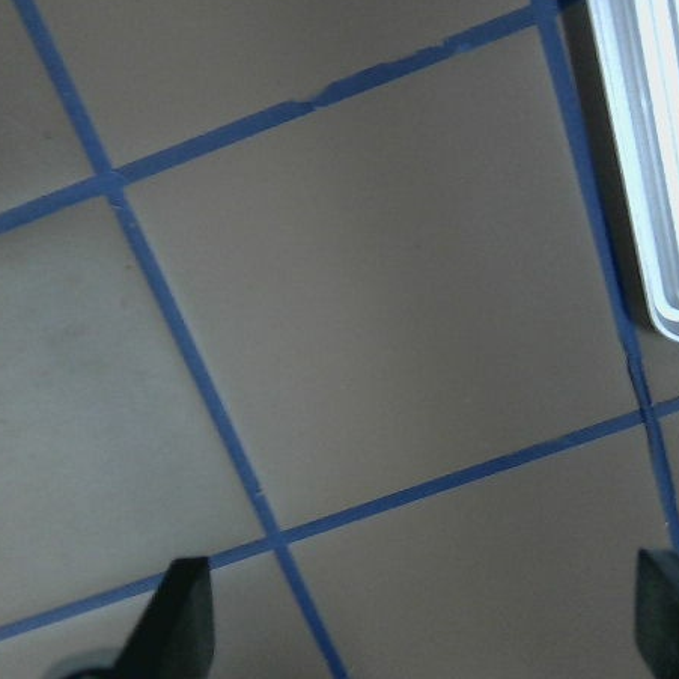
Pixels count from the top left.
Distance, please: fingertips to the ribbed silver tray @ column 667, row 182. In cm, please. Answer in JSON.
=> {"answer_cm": 29.8}
